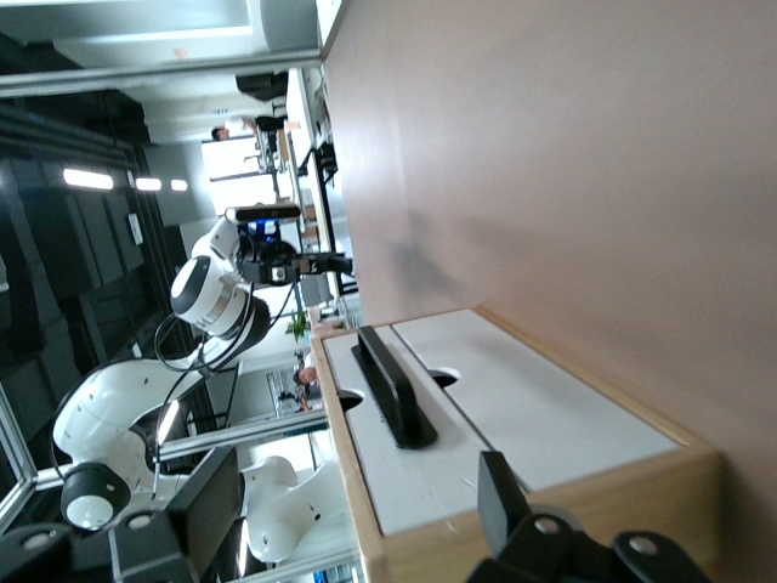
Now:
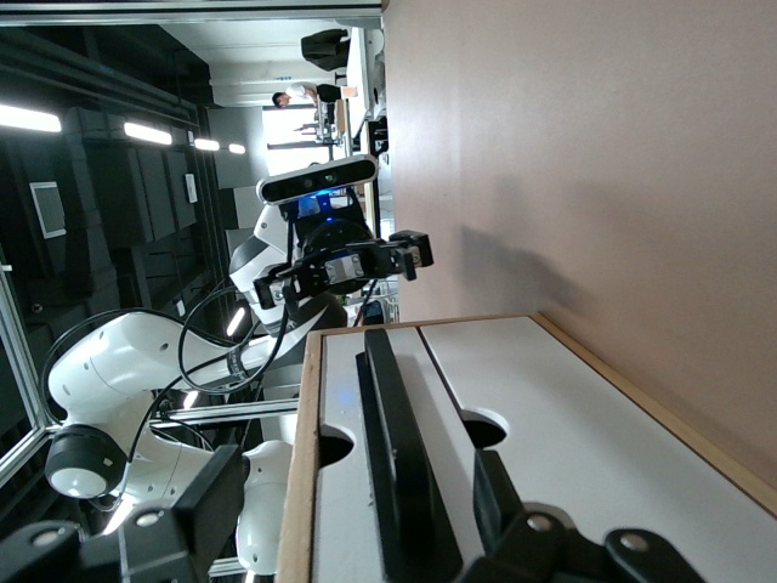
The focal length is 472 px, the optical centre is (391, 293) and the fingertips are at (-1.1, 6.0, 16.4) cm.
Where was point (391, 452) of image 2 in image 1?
[393, 383]
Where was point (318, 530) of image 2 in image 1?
[354, 436]
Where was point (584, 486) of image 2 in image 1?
[505, 397]
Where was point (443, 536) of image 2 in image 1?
[425, 424]
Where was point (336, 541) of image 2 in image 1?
[367, 439]
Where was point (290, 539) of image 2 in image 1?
[340, 442]
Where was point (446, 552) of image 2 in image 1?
[427, 430]
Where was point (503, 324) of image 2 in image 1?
[452, 316]
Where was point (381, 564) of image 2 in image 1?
[395, 443]
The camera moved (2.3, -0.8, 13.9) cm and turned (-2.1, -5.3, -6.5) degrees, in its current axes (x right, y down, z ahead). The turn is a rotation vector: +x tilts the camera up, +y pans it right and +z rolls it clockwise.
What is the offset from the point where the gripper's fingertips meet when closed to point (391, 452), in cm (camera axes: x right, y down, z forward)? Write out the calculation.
Same point in image 1: (393, 383)
Lens distortion: small
Corrected for the turn = (393, 383) rotated by (2.1, 5.3, 6.5) degrees = (427, 368)
Parallax in y = 368 - 452 = -84 px
Pixels from centre = 368 - 293 = 75 px
Depth = (focal length × move down - pixels from centre × move ahead) / parallax = (472 × (-0.8) - 75 × 13.9) / (-84) = (-377.6 - 1042.5) / (-84) = -1420.1 / (-84) = 16.9 cm
Right of the camera = (x - centre x) × depth / focal length = (391 - 391) × 16.9 / 472 = 0.0 cm
Down from the camera = (y - centre y) × depth / focal length = (452 - 293) × 16.9 / 472 = 5.7 cm
Offset = (right, down, depth) - fingertips = (0.0, 5.7, 16.9) - (-1.1, 6.0, 16.4) = (1.1, -0.3, 0.5) cm
Would closing now pinch that exact spot? maybe
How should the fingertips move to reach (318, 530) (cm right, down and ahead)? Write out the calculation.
Same point in image 1: (354, 436)
Lens distortion: small
Corrected for the turn = (354, 436) rotated by (2.1, 5.3, 6.5) degrees = (383, 414)
Parallax in y = 414 - 530 = -116 px
Pixels from centre = 414 - 293 = 121 px
Depth = (focal length × move down - pixels from centre × move ahead) / parallax = (472 × (-0.8) - 121 × 13.9) / (-116) = (-377.6 - 1681.9) / (-116) = -2059.5 / (-116) = 17.8 cm
Right of the camera = (x - centre x) × depth / focal length = (318 - 391) × 17.8 / 472 = -2.8 cm
Down from the camera = (y - centre y) × depth / focal length = (530 - 293) × 17.8 / 472 = 8.9 cm
Offset = (right, down, depth) - fingertips = (-2.8, 8.9, 17.8) - (-1.1, 6.0, 16.4) = (-1.7, 2.9, 1.4) cm
Would closing now pinch that exact spot? no
